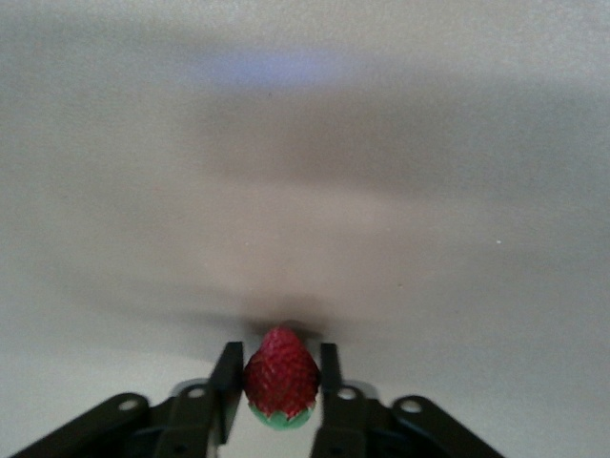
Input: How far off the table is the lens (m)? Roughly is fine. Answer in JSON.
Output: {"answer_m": 0.12}
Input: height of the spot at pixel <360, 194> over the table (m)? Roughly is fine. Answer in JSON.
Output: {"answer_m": 0.00}
